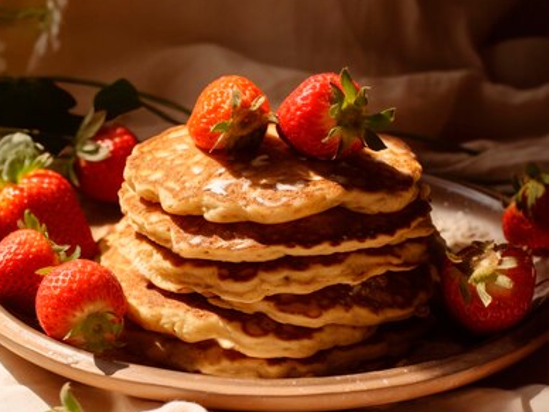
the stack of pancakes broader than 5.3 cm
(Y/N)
Y
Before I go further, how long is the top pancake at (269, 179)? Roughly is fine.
about 10 cm
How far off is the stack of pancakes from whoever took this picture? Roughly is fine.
about 61 cm
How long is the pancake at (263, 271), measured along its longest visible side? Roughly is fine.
about 11 cm
